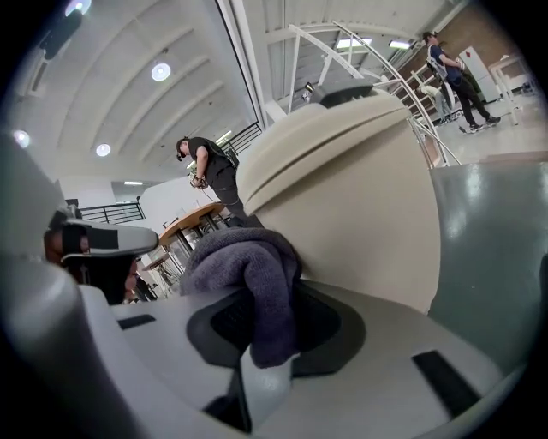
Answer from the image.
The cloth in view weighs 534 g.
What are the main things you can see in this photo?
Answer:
There is a purple-grey cloth, a grey and black gripper, a large beige object, two people in dark clothes, a round wooden table, white railings and ceiling lights.
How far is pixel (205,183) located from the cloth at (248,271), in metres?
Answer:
~1.49m.
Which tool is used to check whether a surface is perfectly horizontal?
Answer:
A spirit level
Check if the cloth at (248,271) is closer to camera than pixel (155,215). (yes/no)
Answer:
Yes.
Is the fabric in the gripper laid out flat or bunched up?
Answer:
It is bunched up and hanging down.
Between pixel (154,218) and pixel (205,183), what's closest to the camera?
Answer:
Pixel (205,183).
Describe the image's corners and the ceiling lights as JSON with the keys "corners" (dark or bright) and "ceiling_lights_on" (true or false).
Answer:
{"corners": "dark", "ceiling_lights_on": true}
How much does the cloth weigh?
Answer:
534 g
